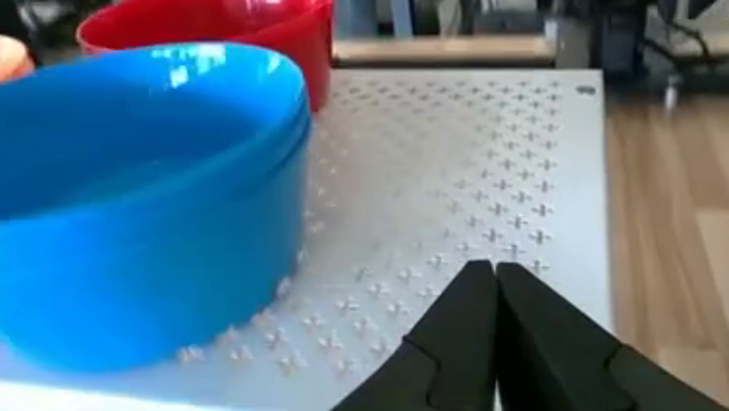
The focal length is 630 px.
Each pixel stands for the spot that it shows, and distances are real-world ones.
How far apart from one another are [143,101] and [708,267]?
0.36m

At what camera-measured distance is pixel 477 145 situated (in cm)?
27.3

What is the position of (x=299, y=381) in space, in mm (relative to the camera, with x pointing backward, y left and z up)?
(-177, 17, -48)

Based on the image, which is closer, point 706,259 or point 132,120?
point 132,120

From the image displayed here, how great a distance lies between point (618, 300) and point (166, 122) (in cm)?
29.3

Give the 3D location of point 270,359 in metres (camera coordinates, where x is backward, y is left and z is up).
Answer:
(-0.185, 0.026, -0.044)

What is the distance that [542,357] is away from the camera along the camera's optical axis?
0.236ft

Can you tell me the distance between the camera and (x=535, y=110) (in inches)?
11.52

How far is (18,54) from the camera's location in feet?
0.89

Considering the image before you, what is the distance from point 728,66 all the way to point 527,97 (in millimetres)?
425

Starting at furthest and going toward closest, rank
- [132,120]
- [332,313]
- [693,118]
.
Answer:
1. [693,118]
2. [132,120]
3. [332,313]

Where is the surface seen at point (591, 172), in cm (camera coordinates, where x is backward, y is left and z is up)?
(-24.2, -9.1, 1.3)

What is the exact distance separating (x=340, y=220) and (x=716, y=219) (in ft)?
1.11

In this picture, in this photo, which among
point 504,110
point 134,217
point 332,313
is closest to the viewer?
point 134,217

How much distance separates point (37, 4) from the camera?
168.15 inches

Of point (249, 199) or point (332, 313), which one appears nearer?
point (249, 199)

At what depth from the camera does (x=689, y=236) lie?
43.0cm

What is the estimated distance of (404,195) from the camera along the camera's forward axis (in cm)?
24.8

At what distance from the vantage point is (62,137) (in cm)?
23.8

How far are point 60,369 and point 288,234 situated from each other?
75 millimetres

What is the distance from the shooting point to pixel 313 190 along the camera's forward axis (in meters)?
0.26

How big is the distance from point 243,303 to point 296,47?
5.36 inches

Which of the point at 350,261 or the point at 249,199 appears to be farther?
the point at 350,261
